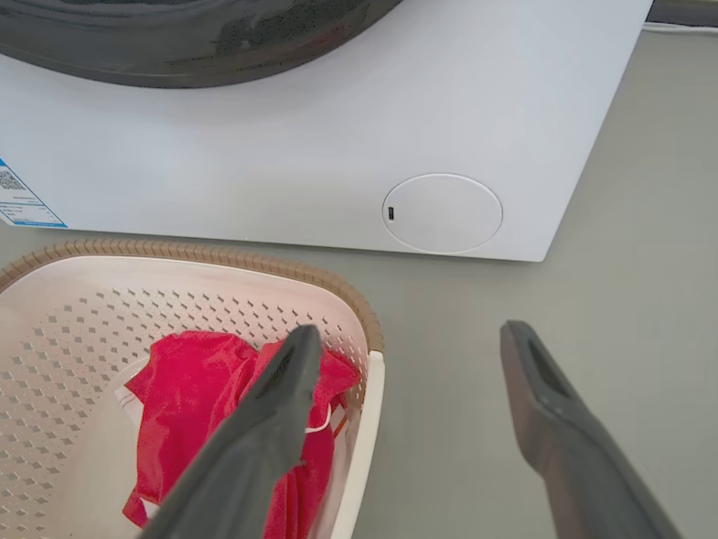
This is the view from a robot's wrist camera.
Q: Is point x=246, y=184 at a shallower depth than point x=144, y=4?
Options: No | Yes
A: No
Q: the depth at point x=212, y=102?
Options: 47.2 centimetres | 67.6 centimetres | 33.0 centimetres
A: 33.0 centimetres
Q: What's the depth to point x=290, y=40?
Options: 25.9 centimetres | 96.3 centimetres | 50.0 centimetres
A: 25.9 centimetres
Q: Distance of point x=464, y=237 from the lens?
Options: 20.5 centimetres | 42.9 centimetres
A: 42.9 centimetres
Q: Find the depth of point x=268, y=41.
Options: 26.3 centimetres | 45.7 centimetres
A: 26.3 centimetres
